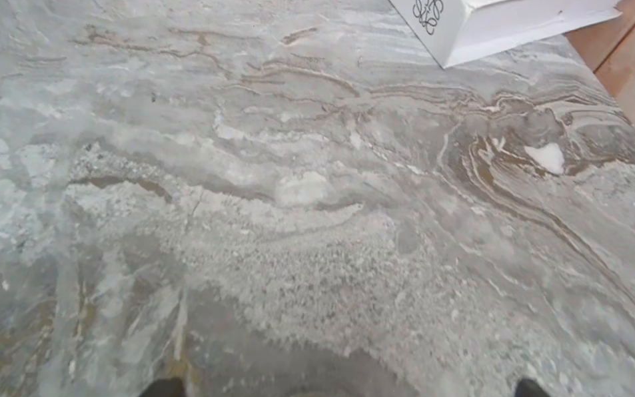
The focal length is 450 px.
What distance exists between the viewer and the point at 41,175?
7.36 inches

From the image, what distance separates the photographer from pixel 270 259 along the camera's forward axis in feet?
0.596

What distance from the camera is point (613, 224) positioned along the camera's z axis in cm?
21.4

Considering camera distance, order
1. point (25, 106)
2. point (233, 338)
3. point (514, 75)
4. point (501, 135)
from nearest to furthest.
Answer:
point (233, 338), point (25, 106), point (501, 135), point (514, 75)

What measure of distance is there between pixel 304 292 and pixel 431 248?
5.8cm

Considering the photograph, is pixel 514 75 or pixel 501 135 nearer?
pixel 501 135

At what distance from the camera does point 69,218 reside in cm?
18.0

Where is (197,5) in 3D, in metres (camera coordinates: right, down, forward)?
(-0.067, -0.102, 0.247)

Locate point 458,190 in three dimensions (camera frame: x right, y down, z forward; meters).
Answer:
(0.067, -0.004, 0.210)

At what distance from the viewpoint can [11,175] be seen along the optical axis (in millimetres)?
185

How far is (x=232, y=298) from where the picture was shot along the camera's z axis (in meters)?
0.172

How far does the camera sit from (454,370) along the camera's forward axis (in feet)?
0.559

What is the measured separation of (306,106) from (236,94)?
0.113ft

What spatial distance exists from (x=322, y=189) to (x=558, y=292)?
110 millimetres

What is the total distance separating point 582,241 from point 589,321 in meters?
0.036

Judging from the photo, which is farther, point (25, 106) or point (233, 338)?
point (25, 106)

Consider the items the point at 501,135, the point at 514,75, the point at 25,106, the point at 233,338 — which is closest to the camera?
the point at 233,338

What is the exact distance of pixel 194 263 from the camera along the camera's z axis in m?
0.177

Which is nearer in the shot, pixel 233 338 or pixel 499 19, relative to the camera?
pixel 233 338

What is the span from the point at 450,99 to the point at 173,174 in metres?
0.146

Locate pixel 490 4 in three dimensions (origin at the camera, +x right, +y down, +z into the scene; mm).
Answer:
(90, -95, 219)

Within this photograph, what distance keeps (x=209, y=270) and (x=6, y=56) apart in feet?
0.460

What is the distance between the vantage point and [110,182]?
0.622 feet
